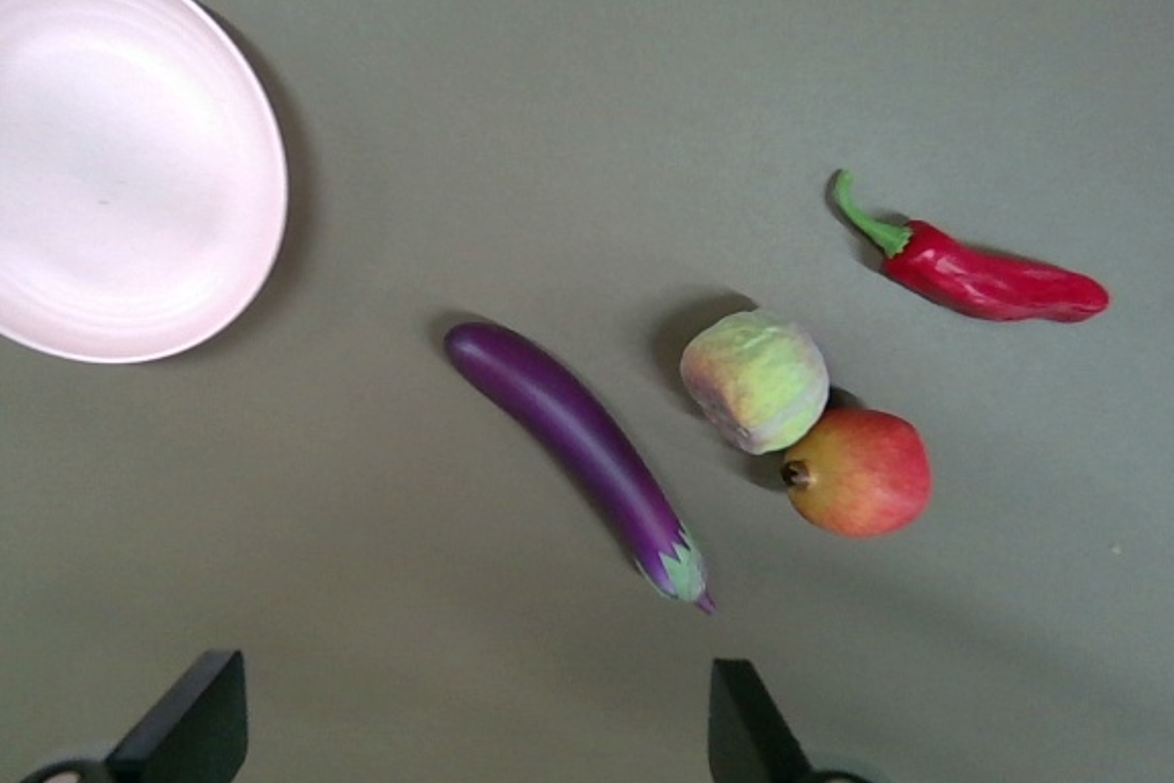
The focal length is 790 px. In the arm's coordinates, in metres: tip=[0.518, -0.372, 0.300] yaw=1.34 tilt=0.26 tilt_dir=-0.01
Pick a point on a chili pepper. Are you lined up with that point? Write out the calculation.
Chili pepper: at (954, 274)
Where the gripper would land: (477, 352)
Offset right in the picture ~ 0.255 m
Offset up in the picture ~ 0.033 m
Picture right, in the arm's axes = (cos(yaw), sin(yaw)) = (cos(1.34), sin(1.34)) = (0.229, 0.973)
Picture up, in the arm's axes = (-sin(yaw), cos(yaw)) = (-0.973, 0.229)
Move = offset right * picture right + offset up * picture up = 0.255 * (0.229, 0.973) + 0.033 * (-0.973, 0.229) = (0.026, 0.256) m
New position = tip + move = (0.518, -0.372) + (0.026, 0.256) = (0.544, -0.116) m
Distance to move = sqrt(0.026**2 + 0.256**2) = 0.257 m
Lined up (within 0.02 m)? 0.257 >= 0.02, so no
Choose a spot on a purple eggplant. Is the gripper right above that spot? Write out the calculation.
Purple eggplant: at (518, 376)
Where the gripper would land: (477, 352)
Offset right in the picture ~ 0.021 m
Offset up in the picture ~ -0.014 m
Picture right, in the arm's axes = (cos(yaw), sin(yaw)) = (cos(1.34), sin(1.34)) = (0.229, 0.973)
Picture up, in the arm's axes = (-sin(yaw), cos(yaw)) = (-0.973, 0.229)
Move = offset right * picture right + offset up * picture up = 0.021 * (0.229, 0.973) + (-0.014) * (-0.973, 0.229) = (0.018, 0.017) m
New position = tip + move = (0.518, -0.372) + (0.018, 0.017) = (0.536, -0.355) m
Distance to move = sqrt(0.018**2 + 0.017**2) = 0.025 m
Lined up (within 0.02 m)? 0.025 >= 0.02, so no
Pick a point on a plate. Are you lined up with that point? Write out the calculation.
Plate: at (80, 162)
Where the gripper would land: (477, 352)
Offset right in the picture ~ -0.196 m
Offset up in the picture ~ 0.099 m
Picture right, in the arm's axes = (cos(yaw), sin(yaw)) = (cos(1.34), sin(1.34)) = (0.229, 0.973)
Picture up, in the arm's axes = (-sin(yaw), cos(yaw)) = (-0.973, 0.229)
Move = offset right * picture right + offset up * picture up = -0.196 * (0.229, 0.973) + 0.099 * (-0.973, 0.229) = (-0.141, -0.168) m
New position = tip + move = (0.518, -0.372) + (-0.141, -0.168) = (0.377, -0.540) m
Distance to move = sqrt((-0.141)**2 + (-0.168)**2) = 0.219 m
Lined up (within 0.02 m)? 0.219 >= 0.02, so no
